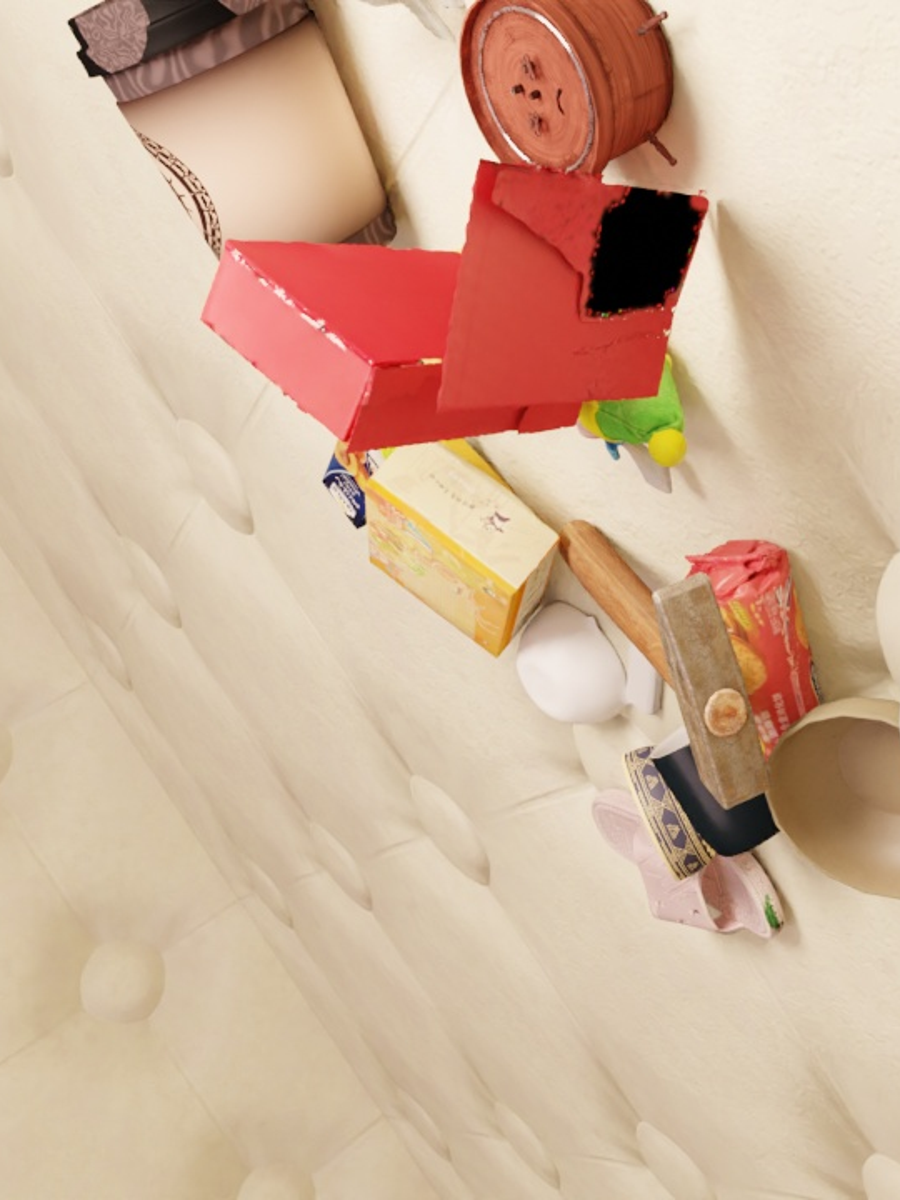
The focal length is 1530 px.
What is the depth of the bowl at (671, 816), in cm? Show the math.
Edges: (625, 754), (698, 872)
Real span ≈ 11.3 cm
Span in pixels = √((698 - 625)² + (872 - 754)²) = 139 px
Depth = focal length · real span / span in pixels = 1530 · 11.3 / 139 = 124.4 cm
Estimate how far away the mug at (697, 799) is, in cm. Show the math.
Edges: (677, 733), (757, 847)
Real span ≈ 10.8 cm
Span in pixels = √((757 - 677)² + (847 - 733)²) = 139 px
Depth = focal length · real span / span in pixels = 1530 · 10.8 / 139 = 118.9 cm
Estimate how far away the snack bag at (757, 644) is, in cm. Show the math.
Edges: (729, 540), (803, 718)
Real span ≈ 13.3 cm
Span in pixels = √((803 - 729)² + (718 - 540)²) = 193 px
Depth = focal length · real span / span in pixels = 1530 · 13.3 / 193 = 105.4 cm
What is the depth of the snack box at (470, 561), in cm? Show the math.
Edges: (361, 459), (541, 598)
Real span ≈ 18.6 cm
Span in pixels = √((541 - 361)² + (598 - 459)²) = 227 px
Depth = focal length · real span / span in pixels = 1530 · 18.6 / 227 = 125.4 cm
